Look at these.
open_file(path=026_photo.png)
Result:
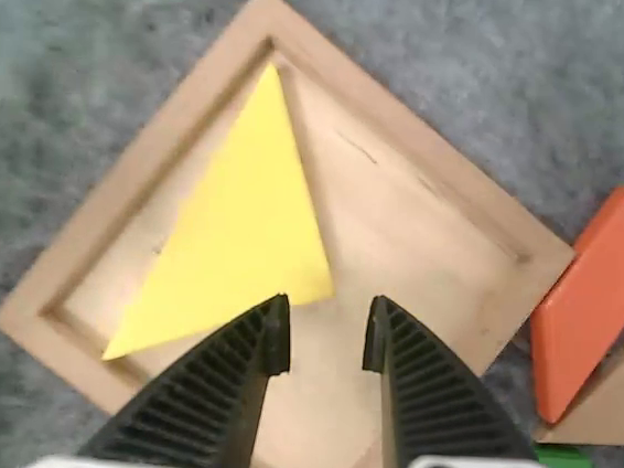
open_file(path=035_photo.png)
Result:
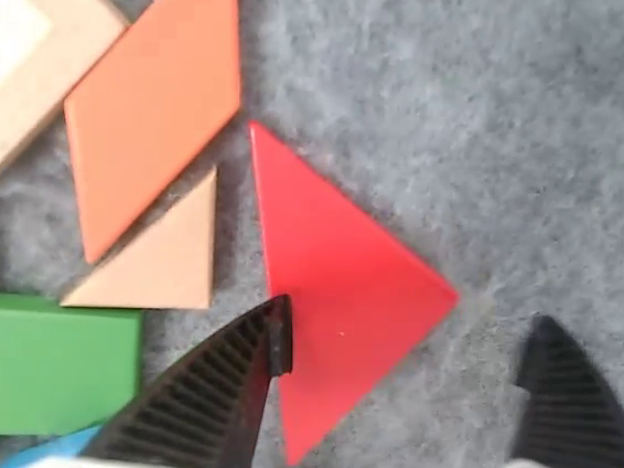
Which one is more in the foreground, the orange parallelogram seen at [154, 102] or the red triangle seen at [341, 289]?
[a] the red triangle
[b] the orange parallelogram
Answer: b
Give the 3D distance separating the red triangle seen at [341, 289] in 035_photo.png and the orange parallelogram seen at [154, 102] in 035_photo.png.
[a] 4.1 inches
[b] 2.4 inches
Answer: b
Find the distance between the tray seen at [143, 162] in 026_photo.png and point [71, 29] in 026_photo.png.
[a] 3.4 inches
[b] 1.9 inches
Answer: b
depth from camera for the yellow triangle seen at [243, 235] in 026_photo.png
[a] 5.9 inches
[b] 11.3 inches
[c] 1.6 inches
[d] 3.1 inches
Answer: a
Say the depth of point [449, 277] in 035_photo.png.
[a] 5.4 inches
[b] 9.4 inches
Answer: a
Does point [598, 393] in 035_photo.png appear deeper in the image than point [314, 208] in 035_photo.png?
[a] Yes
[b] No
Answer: b
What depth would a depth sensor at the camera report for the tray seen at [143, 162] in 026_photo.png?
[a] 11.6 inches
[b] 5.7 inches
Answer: b
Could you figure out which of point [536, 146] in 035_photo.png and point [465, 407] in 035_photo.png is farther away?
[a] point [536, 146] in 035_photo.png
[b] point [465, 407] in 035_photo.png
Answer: b
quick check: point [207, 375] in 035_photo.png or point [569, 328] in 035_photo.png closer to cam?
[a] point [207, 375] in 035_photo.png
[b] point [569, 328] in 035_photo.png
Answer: a
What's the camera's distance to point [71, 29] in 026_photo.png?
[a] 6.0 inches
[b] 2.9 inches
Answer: a
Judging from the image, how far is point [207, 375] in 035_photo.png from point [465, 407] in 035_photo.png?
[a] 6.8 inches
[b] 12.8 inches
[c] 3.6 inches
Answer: c
